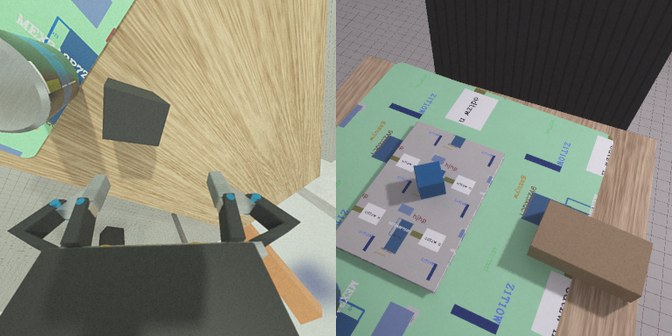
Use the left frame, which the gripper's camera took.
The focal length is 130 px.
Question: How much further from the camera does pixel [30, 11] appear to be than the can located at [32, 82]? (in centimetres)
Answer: 5.1 centimeters

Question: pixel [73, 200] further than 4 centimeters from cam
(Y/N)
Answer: Y

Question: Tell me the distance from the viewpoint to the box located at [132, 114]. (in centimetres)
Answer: 14.5 centimeters

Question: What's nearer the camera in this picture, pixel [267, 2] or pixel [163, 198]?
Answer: pixel [267, 2]

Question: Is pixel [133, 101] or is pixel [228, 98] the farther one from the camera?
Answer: pixel [228, 98]

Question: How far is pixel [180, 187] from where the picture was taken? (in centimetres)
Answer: 40.8 centimeters

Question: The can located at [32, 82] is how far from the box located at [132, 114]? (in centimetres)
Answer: 7.8 centimeters

